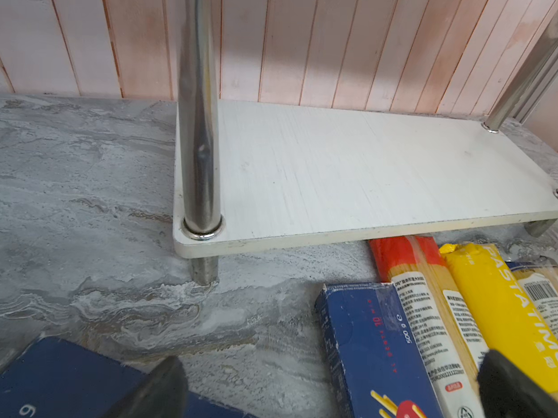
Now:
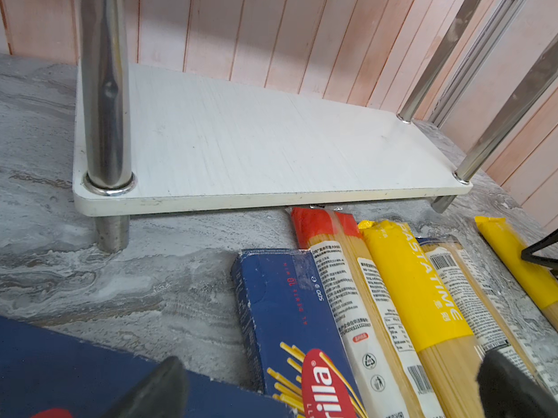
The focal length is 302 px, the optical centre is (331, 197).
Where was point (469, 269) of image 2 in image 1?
out of view
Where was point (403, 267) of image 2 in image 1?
[495, 300]
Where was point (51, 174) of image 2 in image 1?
[159, 209]
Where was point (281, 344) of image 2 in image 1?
[372, 392]
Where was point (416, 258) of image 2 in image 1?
[510, 288]
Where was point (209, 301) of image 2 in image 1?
[297, 334]
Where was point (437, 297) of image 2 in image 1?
[538, 338]
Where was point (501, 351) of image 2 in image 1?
out of view
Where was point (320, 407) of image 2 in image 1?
out of view
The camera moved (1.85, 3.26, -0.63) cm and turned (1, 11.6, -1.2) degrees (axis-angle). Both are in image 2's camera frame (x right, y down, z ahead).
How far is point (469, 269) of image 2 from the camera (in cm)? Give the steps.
Same point in image 1: out of view, so can't triangulate
Estimated depth ≈ 39.2 cm
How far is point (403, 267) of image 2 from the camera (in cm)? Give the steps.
Same point in image 1: (495, 300)
Lens distortion: small, but non-square pixels can throw off triangulation
Estimated depth ≈ 33.9 cm
